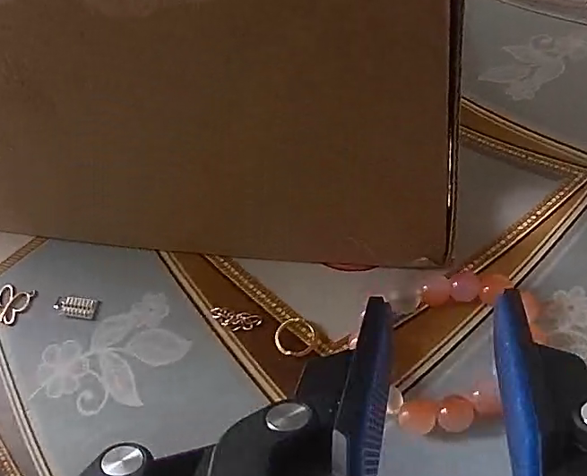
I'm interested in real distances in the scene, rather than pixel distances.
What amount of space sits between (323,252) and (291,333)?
0.028 metres

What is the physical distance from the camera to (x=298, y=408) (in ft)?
0.286

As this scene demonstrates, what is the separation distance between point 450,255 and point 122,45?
11.4 cm

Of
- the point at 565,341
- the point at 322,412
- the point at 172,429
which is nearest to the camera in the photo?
the point at 322,412

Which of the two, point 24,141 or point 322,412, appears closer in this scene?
point 322,412

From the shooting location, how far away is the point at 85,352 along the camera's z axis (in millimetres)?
183

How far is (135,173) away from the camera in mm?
164

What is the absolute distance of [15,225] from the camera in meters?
0.217

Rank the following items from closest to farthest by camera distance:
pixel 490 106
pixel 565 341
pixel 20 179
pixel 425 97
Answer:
pixel 425 97 → pixel 565 341 → pixel 20 179 → pixel 490 106

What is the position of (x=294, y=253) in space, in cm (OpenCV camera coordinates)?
(0.0, 0.5, 18.2)

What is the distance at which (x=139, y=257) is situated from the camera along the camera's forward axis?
203 mm

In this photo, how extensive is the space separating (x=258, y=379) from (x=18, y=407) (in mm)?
92

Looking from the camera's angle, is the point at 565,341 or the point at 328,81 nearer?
the point at 328,81

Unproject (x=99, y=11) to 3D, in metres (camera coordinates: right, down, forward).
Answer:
(-0.048, -0.050, 0.115)

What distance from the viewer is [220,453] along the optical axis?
79 mm

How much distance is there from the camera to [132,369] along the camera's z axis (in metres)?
0.175

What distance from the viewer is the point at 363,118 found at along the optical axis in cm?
12.6

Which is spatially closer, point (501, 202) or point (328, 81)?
point (328, 81)

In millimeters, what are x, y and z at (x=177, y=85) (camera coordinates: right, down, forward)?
(-30, -36, 130)

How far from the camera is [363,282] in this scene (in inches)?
6.98

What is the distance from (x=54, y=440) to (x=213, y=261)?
0.086 metres

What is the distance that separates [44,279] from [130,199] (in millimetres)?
63

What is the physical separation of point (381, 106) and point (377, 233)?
5.0 cm
